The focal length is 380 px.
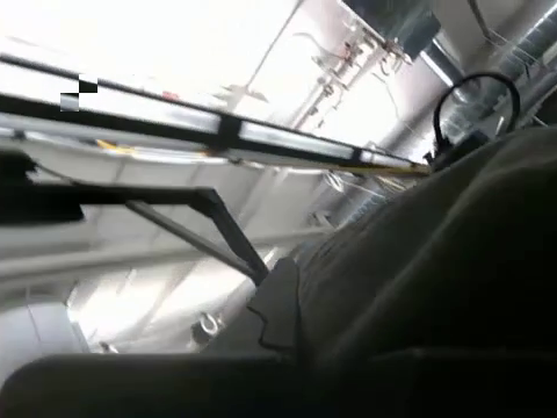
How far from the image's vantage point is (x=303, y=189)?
4146 mm

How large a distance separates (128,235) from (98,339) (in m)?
1.38

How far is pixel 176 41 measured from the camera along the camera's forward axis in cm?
217.8

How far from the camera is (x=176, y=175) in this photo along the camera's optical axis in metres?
2.89

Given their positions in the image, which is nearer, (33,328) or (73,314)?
(33,328)

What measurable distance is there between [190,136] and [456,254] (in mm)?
1448

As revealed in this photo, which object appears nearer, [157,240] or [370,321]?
[370,321]

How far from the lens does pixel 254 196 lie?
353.0cm

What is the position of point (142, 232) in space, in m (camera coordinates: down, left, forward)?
(0.201, 1.155, 3.133)

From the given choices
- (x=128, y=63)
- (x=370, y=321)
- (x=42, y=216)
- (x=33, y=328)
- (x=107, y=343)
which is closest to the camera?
(x=370, y=321)

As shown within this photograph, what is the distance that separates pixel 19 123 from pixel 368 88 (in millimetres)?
2933

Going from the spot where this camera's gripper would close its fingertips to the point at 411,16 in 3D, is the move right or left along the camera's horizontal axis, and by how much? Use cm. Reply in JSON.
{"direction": "right", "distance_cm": 89.6}

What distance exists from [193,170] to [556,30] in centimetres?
429.4

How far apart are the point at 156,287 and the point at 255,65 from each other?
2357mm

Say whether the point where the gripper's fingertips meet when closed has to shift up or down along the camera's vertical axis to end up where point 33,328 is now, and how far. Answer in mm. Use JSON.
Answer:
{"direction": "down", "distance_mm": 825}

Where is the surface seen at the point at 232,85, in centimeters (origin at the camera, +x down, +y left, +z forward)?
(-87.9, 32.8, 267.1)

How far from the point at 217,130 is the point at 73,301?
2.39 meters

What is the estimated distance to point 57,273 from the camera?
2.50m

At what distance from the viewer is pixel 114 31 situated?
191.5cm

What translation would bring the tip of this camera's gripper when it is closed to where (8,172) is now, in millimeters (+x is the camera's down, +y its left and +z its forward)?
(-74, 404, 425)

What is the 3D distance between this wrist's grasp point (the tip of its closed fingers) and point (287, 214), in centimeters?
415.5

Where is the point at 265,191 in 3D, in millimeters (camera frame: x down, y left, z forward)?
(-172, 132, 3614)

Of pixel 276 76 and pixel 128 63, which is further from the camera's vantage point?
pixel 276 76

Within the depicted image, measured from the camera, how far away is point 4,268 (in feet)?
7.34

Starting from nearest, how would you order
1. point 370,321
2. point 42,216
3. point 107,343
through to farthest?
1. point 370,321
2. point 42,216
3. point 107,343

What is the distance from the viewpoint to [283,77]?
2915 mm

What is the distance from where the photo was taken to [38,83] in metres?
0.94
